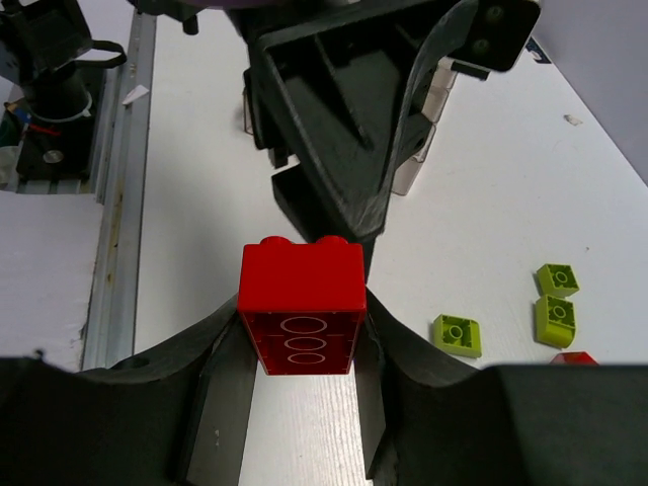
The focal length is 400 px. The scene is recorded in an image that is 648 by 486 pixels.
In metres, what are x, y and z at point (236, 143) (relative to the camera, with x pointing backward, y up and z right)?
(-0.502, 0.134, -0.112)

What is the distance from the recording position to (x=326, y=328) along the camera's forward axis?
11.0 centimetres

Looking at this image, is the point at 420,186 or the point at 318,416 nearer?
the point at 318,416

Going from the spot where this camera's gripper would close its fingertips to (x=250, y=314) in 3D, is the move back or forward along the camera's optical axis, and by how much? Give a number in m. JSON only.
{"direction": "back", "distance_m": 0.049}

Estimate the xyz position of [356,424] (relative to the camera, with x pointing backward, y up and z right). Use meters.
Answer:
(-0.346, -0.154, 0.028)

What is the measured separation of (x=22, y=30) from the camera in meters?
0.348

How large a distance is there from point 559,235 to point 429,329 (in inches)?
9.39

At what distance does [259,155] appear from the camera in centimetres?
49.6

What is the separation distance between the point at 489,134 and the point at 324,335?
0.572 metres

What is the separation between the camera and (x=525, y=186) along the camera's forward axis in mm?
543

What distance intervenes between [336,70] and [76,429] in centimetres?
14.6

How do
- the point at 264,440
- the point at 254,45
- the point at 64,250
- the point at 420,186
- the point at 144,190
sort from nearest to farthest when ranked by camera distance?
1. the point at 254,45
2. the point at 264,440
3. the point at 64,250
4. the point at 144,190
5. the point at 420,186

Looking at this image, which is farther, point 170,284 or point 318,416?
point 170,284

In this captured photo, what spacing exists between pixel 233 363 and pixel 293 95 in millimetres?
99

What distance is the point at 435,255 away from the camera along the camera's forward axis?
457mm

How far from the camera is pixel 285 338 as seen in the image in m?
0.118

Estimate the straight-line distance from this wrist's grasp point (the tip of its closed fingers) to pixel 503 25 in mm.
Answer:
174

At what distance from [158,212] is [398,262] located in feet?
0.884

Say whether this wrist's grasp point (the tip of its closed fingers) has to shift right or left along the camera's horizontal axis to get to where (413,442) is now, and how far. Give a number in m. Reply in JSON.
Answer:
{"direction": "right", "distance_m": 0.020}

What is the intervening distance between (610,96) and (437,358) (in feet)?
2.476

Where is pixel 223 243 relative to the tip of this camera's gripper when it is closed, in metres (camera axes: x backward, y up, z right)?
(-0.272, 0.022, -0.101)

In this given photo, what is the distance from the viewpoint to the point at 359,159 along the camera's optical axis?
142mm

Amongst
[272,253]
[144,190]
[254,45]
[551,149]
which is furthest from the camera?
[551,149]

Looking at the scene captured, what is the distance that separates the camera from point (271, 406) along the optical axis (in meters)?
0.343

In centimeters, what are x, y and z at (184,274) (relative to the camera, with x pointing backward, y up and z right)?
(-39.5, -2.6, -13.9)

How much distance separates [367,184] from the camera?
0.455 feet

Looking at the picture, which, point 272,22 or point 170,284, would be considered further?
point 170,284
